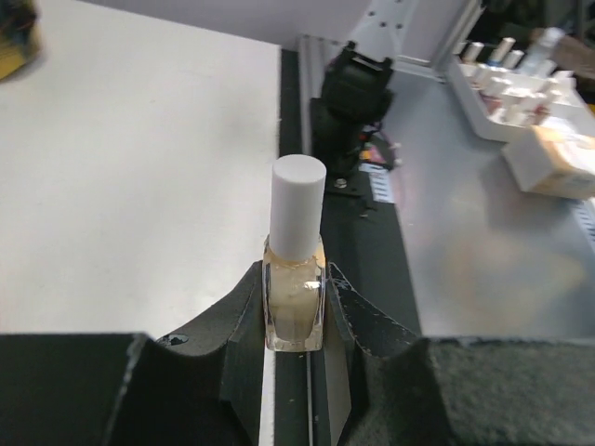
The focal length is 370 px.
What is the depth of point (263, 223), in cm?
44.3
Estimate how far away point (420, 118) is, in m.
0.65
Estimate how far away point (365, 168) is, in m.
0.54
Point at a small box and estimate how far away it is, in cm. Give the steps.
Pixel: (552, 162)
Opposite edges: (545, 193), (555, 129)
Size in pixels = sqrt((555 - 545)^2 + (193 - 129)^2) = 65 px
Actual size: about 10.4 cm
Depth = focal length * actual size / size in pixels = 370 * 10.4 / 65 = 59.2 cm
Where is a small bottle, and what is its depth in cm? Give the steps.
Pixel: (294, 264)
Opposite edges: (264, 253), (324, 253)
Size in pixels = 324 - 264 = 60 px
Actual size: about 2.0 cm
Depth = focal length * actual size / size in pixels = 370 * 2.0 / 60 = 12.3 cm
